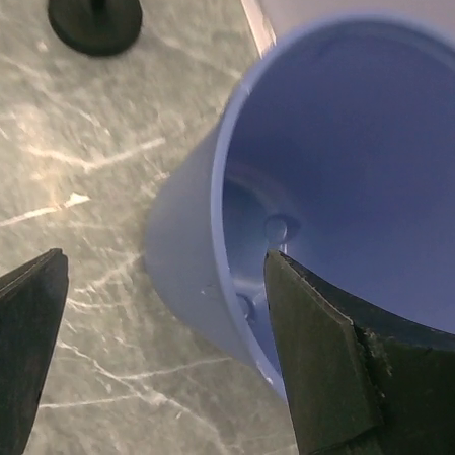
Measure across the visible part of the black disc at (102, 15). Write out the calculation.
Actual size ≈ 10.7 cm
Edges: (48, 0), (141, 26)
Size in pixels = √((141 - 48)² + (26 - 0)²) = 97 px
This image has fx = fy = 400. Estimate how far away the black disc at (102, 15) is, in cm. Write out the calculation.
Distance = focal length × actual size / size in pixels = 400 × 10.7 / 97 = 44.1 cm
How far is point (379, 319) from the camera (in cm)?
8.3
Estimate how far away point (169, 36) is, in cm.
49.6
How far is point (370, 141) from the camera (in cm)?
33.8
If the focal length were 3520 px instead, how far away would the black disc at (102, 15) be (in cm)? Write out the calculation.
Distance = focal length × actual size / size in pixels = 3520 × 10.7 / 97 = 388.3 cm
